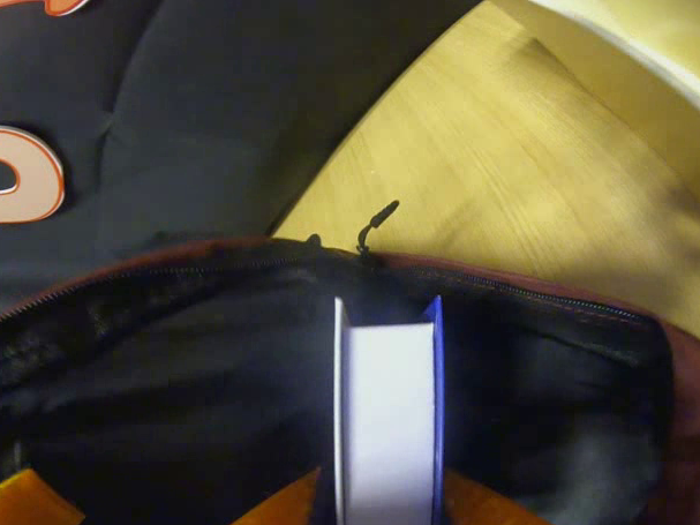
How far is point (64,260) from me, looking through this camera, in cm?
54.4
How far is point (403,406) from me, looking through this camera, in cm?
9.5
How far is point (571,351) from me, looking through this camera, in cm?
17.0
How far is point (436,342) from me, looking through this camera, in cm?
10.2
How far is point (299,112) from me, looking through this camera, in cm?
42.4
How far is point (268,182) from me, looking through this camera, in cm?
53.1
